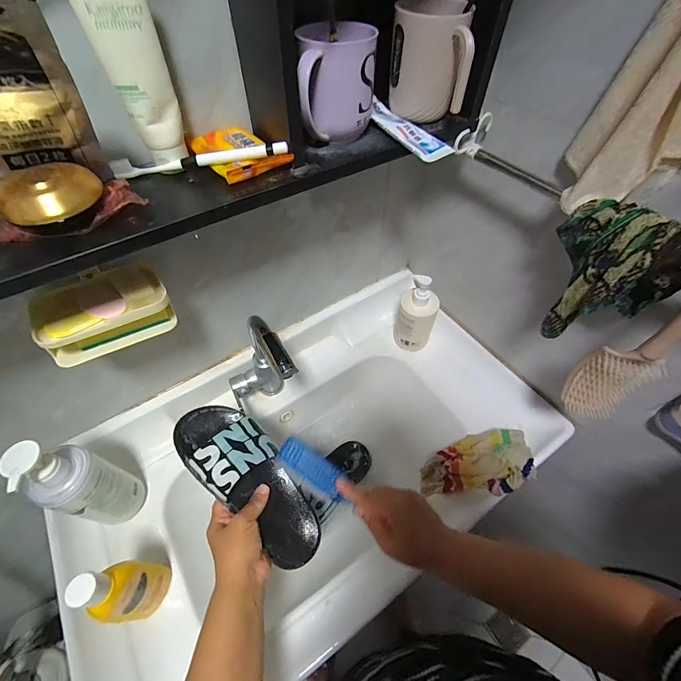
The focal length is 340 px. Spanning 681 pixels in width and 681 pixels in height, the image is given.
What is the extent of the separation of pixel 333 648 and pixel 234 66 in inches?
28.11

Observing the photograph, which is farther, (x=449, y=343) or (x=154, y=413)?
(x=449, y=343)

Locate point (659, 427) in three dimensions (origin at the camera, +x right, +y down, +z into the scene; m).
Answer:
(0.453, 0.123, 0.489)

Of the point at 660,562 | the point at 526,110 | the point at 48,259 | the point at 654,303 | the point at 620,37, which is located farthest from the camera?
the point at 660,562

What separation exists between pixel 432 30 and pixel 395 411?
2.029ft

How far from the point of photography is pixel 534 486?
807 millimetres

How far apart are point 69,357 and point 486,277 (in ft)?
2.138

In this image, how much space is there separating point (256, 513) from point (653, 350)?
491 mm

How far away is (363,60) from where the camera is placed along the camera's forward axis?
0.343 m

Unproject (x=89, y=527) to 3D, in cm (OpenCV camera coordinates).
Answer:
(-40.8, 30.3, 55.9)

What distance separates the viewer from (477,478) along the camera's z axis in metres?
0.572

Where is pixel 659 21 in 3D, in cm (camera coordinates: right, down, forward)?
(28.7, -28.6, 31.0)

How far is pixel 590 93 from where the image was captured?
1.251ft

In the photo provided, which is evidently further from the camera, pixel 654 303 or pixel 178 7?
pixel 654 303

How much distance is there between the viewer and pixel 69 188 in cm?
29.3

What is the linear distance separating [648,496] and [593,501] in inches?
4.23

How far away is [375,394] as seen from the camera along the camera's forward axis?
2.533 ft

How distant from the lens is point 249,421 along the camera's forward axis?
477 mm

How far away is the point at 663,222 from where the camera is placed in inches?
13.31

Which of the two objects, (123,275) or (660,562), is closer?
(123,275)

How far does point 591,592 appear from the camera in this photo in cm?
32.1

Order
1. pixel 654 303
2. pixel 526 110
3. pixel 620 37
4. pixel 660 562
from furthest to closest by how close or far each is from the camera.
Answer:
pixel 660 562, pixel 526 110, pixel 654 303, pixel 620 37

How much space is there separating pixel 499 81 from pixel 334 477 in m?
0.580
